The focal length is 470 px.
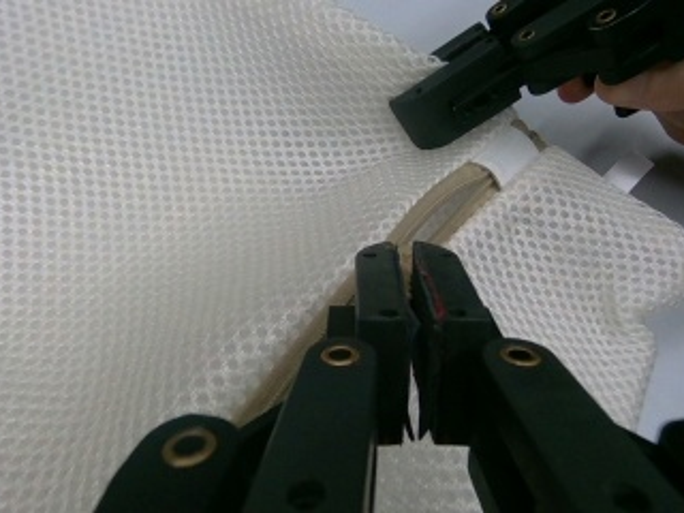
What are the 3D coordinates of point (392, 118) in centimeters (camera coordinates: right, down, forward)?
(1.9, -5.2, 17.5)

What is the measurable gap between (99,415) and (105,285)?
0.054 meters

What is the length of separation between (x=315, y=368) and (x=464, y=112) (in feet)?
0.400

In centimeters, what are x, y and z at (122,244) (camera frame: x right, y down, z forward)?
(-7.4, -0.4, 16.0)

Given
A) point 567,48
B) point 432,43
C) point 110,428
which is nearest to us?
point 110,428

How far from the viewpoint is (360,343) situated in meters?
0.074

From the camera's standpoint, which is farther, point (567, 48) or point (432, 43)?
point (432, 43)

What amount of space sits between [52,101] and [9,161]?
0.027 m

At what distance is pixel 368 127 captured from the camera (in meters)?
0.178

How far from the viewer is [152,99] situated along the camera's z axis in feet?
0.600

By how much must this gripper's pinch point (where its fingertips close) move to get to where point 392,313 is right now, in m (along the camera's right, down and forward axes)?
(-0.005, 0.002, -0.033)

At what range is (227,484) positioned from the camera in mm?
55

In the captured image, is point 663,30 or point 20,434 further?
point 663,30

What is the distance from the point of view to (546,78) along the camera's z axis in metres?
0.154

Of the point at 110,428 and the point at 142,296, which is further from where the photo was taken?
the point at 142,296

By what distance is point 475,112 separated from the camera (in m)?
0.160

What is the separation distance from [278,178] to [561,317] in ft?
0.368

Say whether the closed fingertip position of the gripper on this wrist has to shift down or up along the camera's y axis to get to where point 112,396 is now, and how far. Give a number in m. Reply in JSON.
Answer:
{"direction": "down", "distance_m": 0.027}

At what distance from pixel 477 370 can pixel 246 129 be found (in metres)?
0.143

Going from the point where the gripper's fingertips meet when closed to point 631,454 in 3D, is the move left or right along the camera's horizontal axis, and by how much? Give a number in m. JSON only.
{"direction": "right", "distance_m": 0.019}

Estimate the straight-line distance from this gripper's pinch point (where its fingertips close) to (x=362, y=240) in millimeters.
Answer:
25

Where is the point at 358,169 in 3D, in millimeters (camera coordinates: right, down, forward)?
(6, -33, 179)

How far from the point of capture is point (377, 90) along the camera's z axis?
0.562 ft

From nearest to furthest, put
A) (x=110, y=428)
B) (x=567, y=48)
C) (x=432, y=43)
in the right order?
1. (x=110, y=428)
2. (x=567, y=48)
3. (x=432, y=43)

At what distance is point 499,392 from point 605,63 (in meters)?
0.134

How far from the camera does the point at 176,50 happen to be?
18.6cm

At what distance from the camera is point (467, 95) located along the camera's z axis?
15.5 cm
